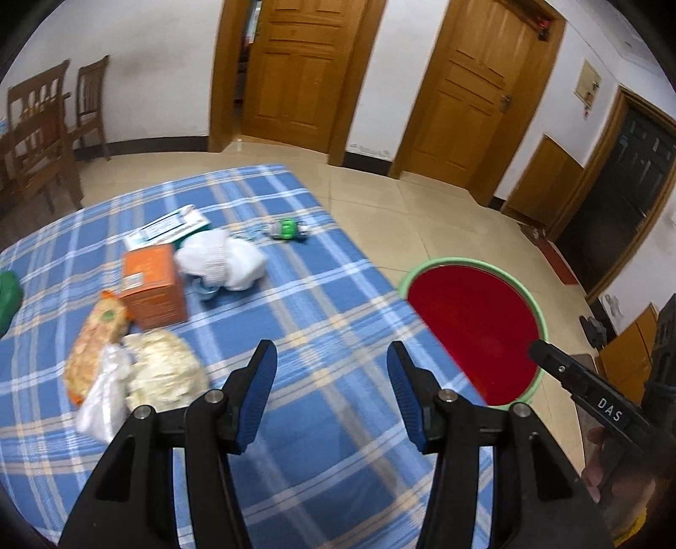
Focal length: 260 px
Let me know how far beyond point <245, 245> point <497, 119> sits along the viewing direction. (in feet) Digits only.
4.5
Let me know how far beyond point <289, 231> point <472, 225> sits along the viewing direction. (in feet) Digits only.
4.5
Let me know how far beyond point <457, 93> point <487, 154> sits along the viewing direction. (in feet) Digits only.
1.2
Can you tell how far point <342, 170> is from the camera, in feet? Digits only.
5.6
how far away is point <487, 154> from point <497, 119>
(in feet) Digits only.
1.1
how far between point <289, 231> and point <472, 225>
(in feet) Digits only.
5.7
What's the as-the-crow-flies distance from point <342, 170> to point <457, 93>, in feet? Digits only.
3.7
